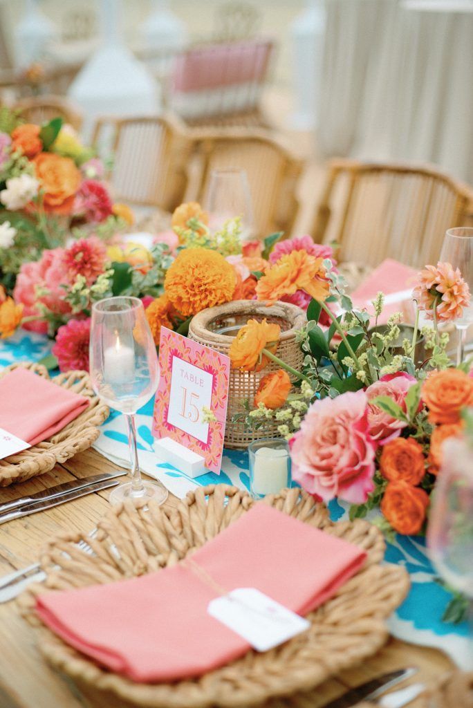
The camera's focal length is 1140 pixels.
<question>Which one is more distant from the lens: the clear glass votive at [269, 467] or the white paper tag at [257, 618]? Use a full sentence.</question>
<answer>Of the clear glass votive at [269, 467] and the white paper tag at [257, 618], the one sitting further away is the clear glass votive.</answer>
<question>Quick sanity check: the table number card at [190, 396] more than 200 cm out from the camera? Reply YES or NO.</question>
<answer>NO</answer>
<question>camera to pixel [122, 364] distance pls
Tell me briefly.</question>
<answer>The camera is separated from pixel [122, 364] by 109.7 cm.</answer>
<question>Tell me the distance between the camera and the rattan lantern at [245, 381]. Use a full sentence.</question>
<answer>The estimated depth of the rattan lantern at [245, 381] from the camera is 120.0 cm.</answer>
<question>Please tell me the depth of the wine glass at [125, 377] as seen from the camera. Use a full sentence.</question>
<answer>The wine glass at [125, 377] has a depth from the camera of 110.2 cm.</answer>
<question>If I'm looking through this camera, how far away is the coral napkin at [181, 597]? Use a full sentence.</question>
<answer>Along the camera's viewing axis, the coral napkin at [181, 597] is 97.6 cm out.</answer>
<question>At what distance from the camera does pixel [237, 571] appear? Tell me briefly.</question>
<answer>Pixel [237, 571] lies at roughly 99.8 cm from the camera.</answer>
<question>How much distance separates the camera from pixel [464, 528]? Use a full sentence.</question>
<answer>In this image, the depth of pixel [464, 528] is roughly 81.5 cm.</answer>
